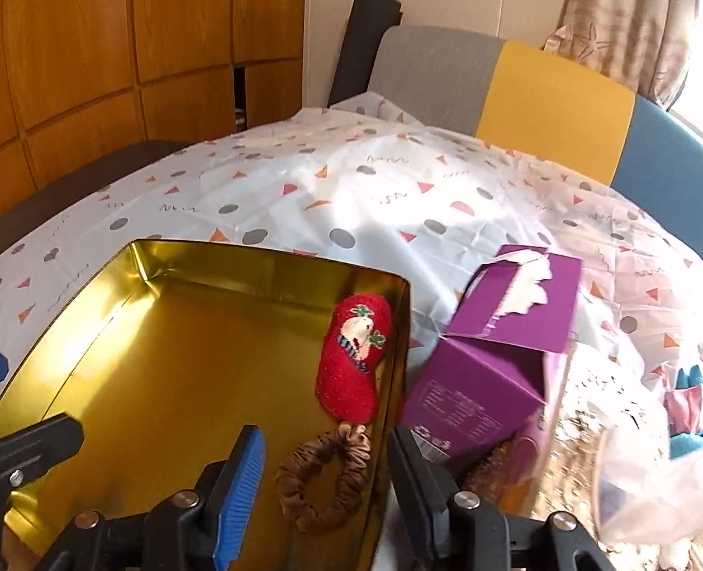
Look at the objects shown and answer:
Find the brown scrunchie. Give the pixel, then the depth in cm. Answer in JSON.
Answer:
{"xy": [324, 483], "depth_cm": 18.7}

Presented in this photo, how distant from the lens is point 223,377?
0.805ft

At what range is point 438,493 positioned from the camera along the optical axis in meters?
0.073

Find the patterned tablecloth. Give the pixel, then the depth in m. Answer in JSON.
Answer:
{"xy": [389, 198], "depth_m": 0.474}

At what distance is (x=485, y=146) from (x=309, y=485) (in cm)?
85.6

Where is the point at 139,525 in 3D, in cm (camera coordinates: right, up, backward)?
(-5.1, -5.6, -5.5)

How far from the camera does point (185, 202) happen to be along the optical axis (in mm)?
464

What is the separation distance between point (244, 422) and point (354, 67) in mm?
1174

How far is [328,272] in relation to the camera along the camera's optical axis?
291mm

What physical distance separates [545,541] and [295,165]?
55.8 cm

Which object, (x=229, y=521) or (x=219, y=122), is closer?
(x=229, y=521)

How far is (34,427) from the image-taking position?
0.248ft

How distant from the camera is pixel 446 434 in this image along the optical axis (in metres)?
0.177

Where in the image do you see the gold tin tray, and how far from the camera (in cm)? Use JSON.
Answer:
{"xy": [70, 354], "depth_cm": 22.5}

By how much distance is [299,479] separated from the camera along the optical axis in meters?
0.182

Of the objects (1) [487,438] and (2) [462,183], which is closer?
(1) [487,438]

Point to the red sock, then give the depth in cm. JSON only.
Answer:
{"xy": [352, 365], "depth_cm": 23.3}

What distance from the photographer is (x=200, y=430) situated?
0.209 meters

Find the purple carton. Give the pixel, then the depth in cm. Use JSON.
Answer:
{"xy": [489, 365], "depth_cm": 13.9}

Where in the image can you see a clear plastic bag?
[663,488]

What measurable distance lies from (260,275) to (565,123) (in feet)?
2.769

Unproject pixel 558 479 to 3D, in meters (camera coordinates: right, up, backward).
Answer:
(0.094, -0.079, -0.113)
